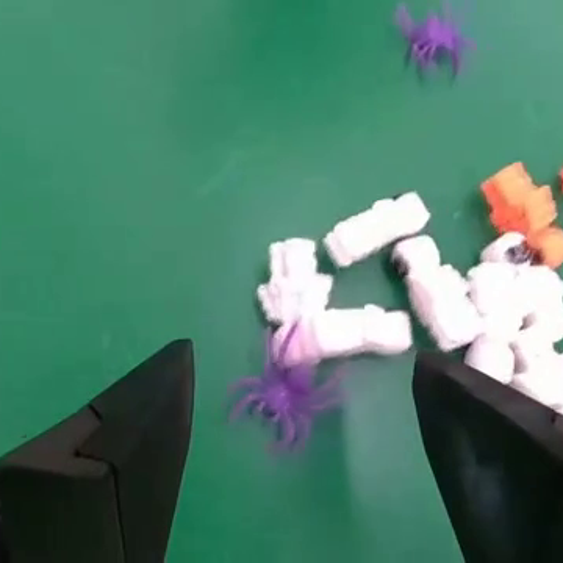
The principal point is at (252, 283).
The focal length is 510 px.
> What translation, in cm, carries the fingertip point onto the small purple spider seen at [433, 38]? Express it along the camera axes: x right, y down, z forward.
(6.2, -11.7, 9.4)
